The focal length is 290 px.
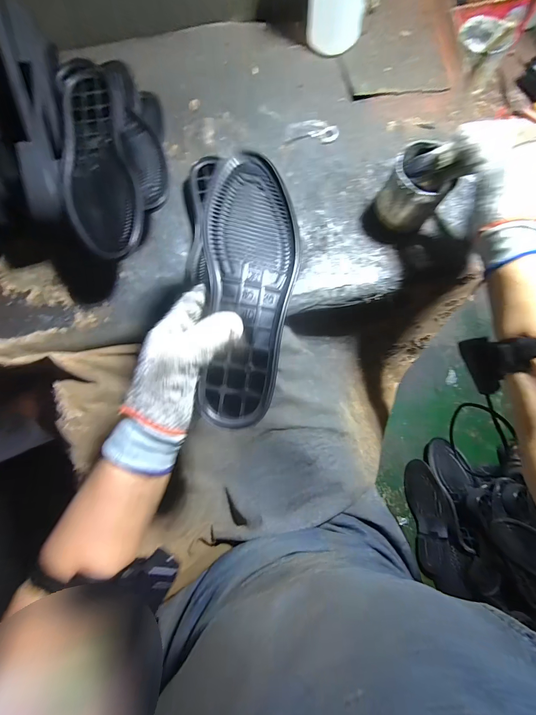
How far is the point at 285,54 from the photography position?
55.8cm

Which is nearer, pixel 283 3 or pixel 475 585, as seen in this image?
pixel 283 3

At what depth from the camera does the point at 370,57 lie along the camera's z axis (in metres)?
0.559

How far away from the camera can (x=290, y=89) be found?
1.750ft

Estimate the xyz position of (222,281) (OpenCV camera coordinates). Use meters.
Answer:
(-0.042, -0.071, 0.275)

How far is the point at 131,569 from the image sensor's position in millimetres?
267

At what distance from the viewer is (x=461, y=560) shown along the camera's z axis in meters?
0.811

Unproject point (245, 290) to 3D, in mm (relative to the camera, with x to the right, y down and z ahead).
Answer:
(-21, -64, 279)

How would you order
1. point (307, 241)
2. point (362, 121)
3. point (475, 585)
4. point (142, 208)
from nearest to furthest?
point (142, 208)
point (307, 241)
point (362, 121)
point (475, 585)

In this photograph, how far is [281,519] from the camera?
41.5 cm

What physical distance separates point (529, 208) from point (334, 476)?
0.398 metres

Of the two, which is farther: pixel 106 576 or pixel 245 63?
pixel 245 63

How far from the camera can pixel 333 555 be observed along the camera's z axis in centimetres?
34.6

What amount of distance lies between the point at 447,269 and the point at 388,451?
65.1 cm

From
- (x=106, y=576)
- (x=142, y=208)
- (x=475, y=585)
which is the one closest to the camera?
(x=106, y=576)

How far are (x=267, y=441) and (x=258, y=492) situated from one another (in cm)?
7.9

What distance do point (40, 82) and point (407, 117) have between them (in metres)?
0.572

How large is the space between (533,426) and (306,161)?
1.642 ft

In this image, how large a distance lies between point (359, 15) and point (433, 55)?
0.152 metres

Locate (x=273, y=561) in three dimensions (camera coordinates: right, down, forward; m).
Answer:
(0.007, 0.245, 0.355)

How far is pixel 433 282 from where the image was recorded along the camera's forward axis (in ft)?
1.541

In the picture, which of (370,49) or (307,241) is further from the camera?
(370,49)

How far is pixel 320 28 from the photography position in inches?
20.69
